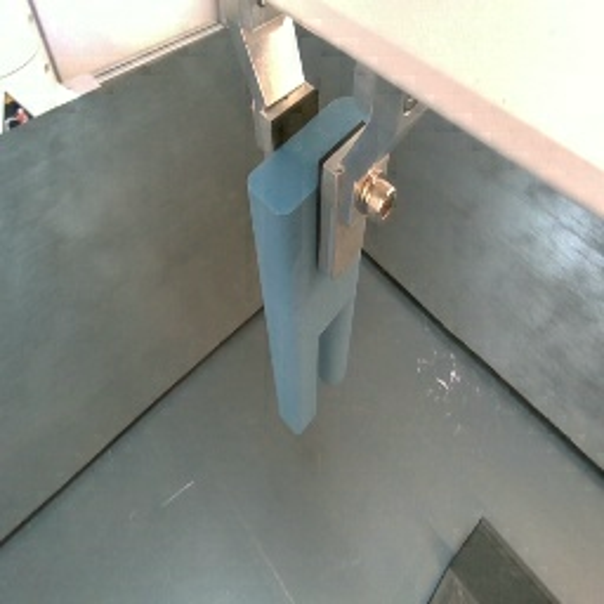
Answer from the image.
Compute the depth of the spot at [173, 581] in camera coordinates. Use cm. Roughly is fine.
Around 28 centimeters
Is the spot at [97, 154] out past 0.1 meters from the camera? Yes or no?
Yes
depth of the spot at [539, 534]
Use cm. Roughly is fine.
Around 30 centimeters
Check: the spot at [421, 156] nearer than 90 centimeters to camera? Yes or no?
Yes
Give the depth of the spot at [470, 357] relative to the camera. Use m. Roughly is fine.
Around 0.38 meters
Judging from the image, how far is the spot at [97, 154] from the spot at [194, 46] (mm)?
Around 124 millimeters
